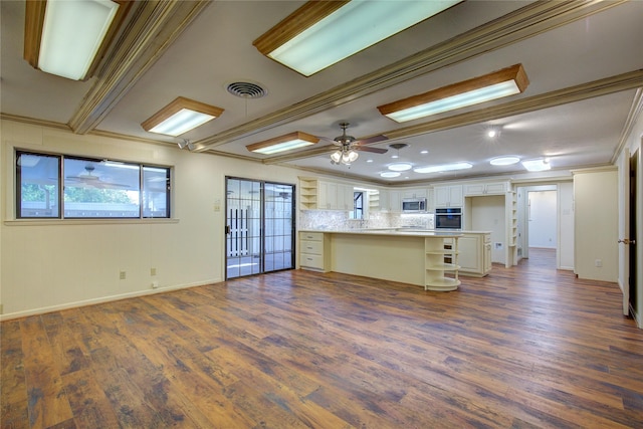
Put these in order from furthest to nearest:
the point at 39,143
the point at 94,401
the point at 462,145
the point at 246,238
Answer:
1. the point at 246,238
2. the point at 462,145
3. the point at 39,143
4. the point at 94,401

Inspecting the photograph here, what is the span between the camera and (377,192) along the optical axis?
9.52 metres

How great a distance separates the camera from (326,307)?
13.1 feet

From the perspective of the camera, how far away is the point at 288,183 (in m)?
6.84

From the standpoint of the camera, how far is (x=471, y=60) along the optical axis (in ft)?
7.50

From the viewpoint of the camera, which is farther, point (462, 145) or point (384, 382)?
point (462, 145)

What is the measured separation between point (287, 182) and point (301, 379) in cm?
503

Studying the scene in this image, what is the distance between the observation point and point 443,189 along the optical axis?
27.7 feet

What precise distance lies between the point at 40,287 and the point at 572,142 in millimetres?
7850

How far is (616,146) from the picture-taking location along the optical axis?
15.9ft

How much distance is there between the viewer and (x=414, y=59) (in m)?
2.18

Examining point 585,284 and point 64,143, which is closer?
point 64,143

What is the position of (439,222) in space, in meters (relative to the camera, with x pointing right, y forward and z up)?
(3.41, 8.52, -0.23)

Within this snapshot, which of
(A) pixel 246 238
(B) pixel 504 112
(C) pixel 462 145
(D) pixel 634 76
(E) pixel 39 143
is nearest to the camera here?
(D) pixel 634 76

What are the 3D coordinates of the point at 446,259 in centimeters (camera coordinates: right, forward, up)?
(281, 663, -102)

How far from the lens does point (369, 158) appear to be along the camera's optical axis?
5883 millimetres

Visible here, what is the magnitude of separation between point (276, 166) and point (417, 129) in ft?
11.7

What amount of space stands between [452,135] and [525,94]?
4.65 feet

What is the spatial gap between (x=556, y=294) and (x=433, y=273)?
1.86m

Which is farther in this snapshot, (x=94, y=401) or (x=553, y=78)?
(x=553, y=78)

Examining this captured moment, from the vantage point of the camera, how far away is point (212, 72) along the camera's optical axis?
2504 millimetres

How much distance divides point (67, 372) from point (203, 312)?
1.51 meters

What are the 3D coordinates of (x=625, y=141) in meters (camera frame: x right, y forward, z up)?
(4.53, 4.40, 1.09)
